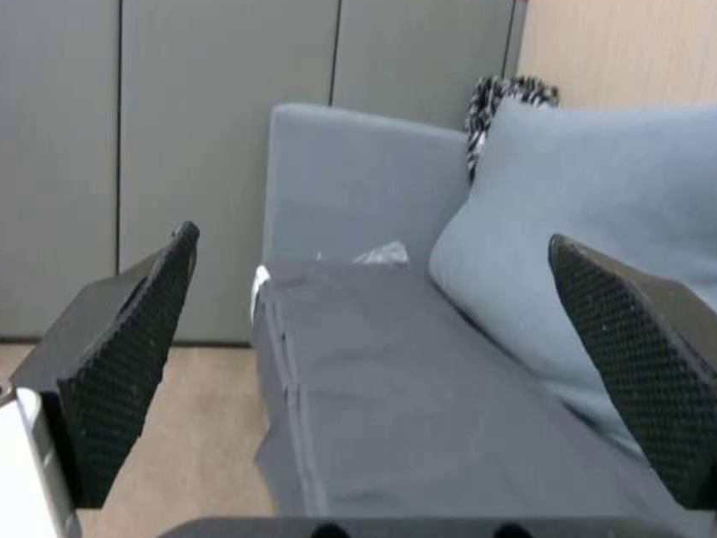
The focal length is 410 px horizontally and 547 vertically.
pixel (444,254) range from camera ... 91.0 centimetres
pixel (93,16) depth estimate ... 94.8 centimetres
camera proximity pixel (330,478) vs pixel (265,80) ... pixel (330,478)
